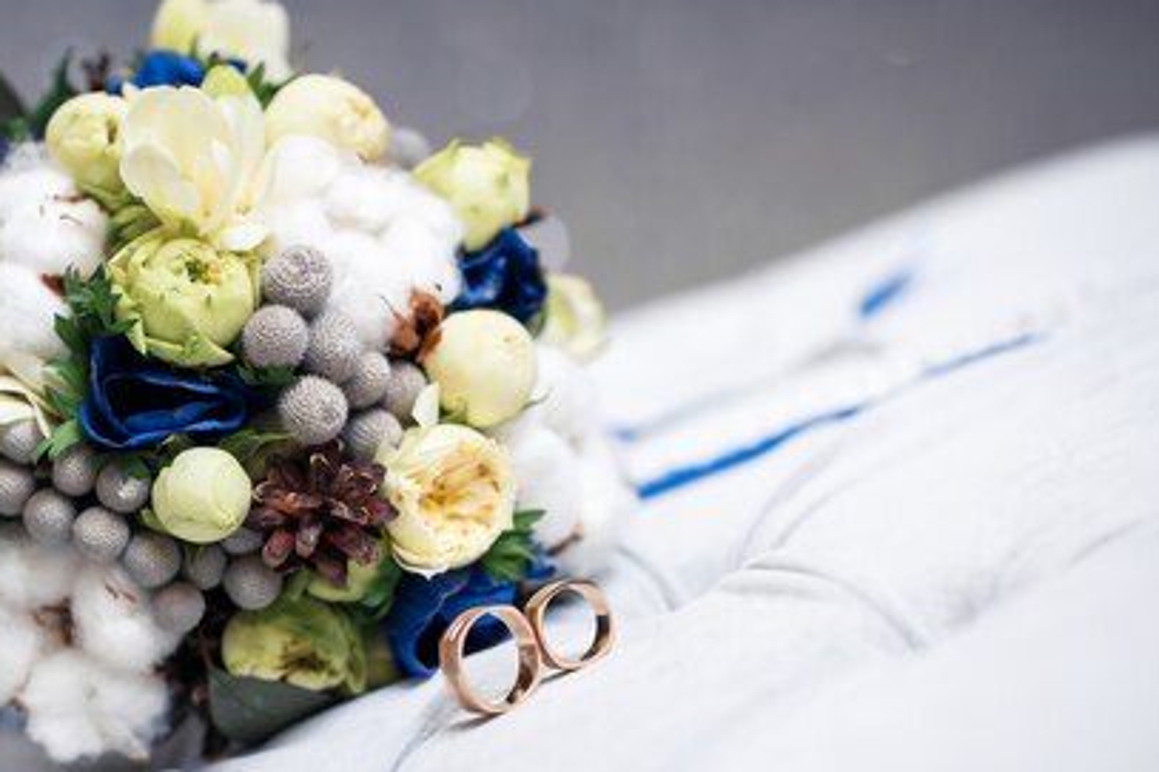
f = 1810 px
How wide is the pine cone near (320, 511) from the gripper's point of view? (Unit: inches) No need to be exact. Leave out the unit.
1

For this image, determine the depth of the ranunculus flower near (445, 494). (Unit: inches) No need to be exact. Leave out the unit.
15

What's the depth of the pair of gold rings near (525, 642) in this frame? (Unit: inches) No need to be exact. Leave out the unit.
15

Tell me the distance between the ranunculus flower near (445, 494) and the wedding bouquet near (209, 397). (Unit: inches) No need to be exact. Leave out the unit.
2

